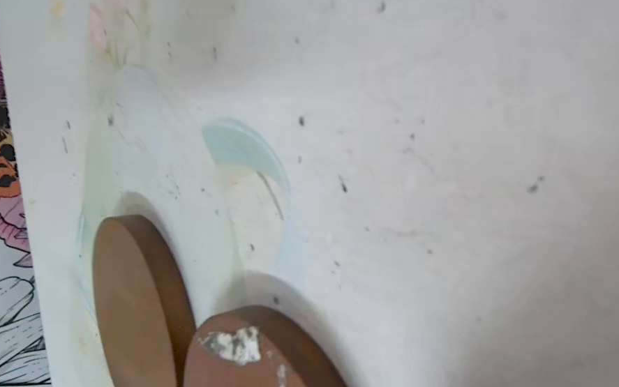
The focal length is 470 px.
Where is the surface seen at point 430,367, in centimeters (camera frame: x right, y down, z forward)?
(2.8, 3.7, 10.1)

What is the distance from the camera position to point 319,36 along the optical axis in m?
0.123

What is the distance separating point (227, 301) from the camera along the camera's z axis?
0.181 meters

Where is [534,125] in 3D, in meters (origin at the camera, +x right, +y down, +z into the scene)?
(0.040, -0.011, 0.078)

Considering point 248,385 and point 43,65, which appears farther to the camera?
point 43,65

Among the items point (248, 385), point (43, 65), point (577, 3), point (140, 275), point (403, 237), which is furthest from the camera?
point (43, 65)

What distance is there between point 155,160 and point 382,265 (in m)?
0.139

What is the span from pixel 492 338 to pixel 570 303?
18 millimetres

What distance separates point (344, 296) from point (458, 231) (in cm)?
4.2

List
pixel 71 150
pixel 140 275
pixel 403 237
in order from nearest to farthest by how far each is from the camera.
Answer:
pixel 403 237
pixel 140 275
pixel 71 150

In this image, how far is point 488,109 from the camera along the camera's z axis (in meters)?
0.085

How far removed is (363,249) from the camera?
0.117 m

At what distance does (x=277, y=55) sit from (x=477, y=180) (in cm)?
7.3

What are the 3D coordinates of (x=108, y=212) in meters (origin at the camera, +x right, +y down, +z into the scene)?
(-0.109, 0.012, 0.287)

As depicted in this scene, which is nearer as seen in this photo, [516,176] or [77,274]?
[516,176]

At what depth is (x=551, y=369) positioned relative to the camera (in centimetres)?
7.8

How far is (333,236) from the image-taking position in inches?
4.96

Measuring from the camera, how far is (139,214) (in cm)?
24.2

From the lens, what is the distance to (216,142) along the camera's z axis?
0.173m

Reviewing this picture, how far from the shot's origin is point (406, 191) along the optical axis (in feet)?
0.339

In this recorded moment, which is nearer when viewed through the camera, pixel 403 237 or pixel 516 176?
pixel 516 176

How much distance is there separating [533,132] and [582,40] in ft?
0.051

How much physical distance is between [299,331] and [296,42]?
0.252 feet
